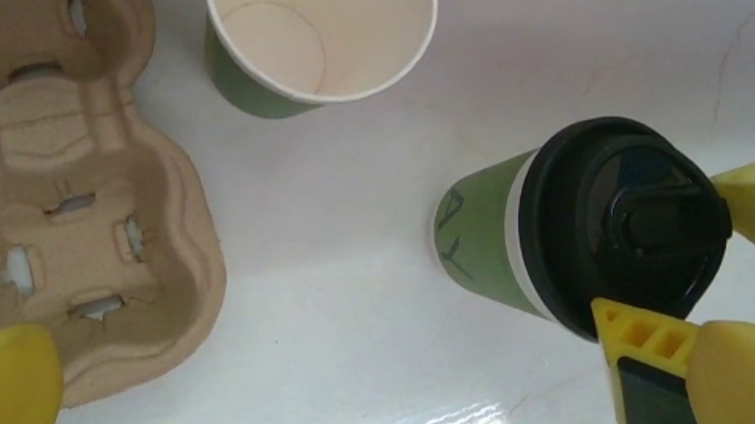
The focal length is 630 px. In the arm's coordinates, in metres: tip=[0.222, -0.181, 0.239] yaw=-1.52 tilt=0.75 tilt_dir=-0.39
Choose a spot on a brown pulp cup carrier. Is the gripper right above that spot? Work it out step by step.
Brown pulp cup carrier: pixel (27, 141)
Spot straight below the gripper: (211, 298)
Offset right in the image ≈ -0.072 m
Offset up in the image ≈ 0.061 m
Image right, in the arm's axes = (cos(yaw), sin(yaw)) = (cos(-1.52), sin(-1.52)) = (0.051, -0.999)
Image up, in the arm's axes = (-sin(yaw), cos(yaw)) = (0.999, 0.051)
Move = offset right × image right + offset up × image up = -0.072 × (0.051, -0.999) + 0.061 × (0.999, 0.051) = (0.057, 0.075) m
Goal = tip + move = (0.222, -0.181) + (0.057, 0.075) = (0.279, -0.106) m
Length of the move = √(0.057² + 0.075²) = 0.094 m
Lined up (within 0.02 m)? 0.094 ≥ 0.02, so no
